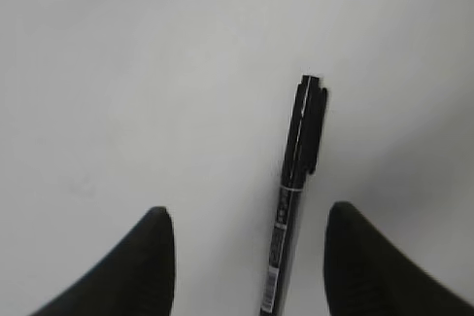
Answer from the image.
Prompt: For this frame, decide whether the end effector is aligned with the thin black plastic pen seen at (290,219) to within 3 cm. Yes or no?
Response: No.

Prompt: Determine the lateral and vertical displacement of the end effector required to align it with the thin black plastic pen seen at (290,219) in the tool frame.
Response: Right: 0.019 m; down: 0.043 m.

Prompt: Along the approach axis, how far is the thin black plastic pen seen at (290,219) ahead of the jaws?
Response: 0.076 m.

